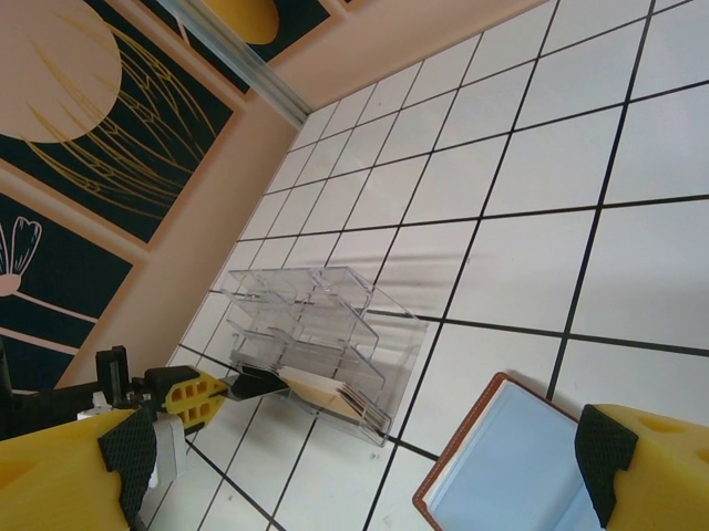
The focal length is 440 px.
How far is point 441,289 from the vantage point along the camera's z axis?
37.2 centimetres

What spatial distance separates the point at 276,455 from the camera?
40.7 cm

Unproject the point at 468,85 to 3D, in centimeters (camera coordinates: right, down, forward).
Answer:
(13.4, -21.8, 51.3)

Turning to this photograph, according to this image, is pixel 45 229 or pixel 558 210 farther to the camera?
pixel 45 229

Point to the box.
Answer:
(321, 332)

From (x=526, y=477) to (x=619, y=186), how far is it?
20.6cm

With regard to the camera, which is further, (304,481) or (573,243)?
(304,481)

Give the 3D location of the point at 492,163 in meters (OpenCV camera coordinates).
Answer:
(0.130, -0.101, 0.411)

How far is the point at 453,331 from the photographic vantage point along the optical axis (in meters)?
0.341

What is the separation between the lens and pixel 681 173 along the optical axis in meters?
0.278

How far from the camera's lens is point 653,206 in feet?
0.919

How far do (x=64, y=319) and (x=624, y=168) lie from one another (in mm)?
756

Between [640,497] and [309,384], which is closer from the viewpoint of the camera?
[640,497]

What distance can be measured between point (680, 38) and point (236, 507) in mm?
545

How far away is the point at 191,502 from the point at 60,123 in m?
0.594

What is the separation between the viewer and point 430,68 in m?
0.606

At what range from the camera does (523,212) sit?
0.353 metres

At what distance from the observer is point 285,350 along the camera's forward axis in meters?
0.428
